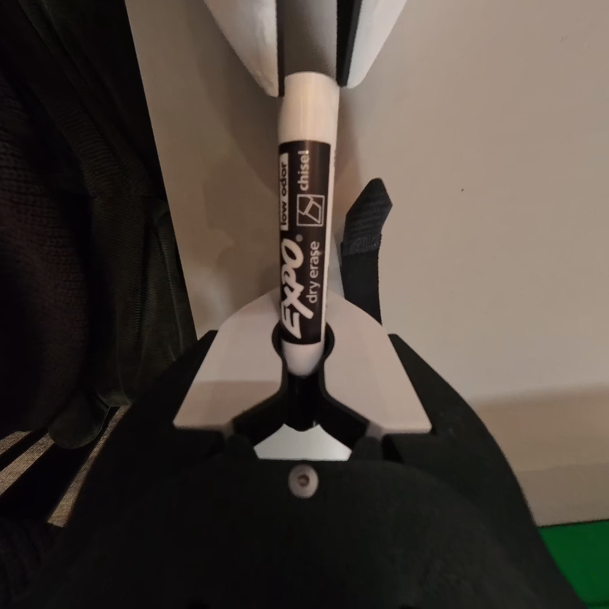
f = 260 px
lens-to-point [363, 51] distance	6.3 cm
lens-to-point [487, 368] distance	18.0 cm
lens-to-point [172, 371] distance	7.9 cm
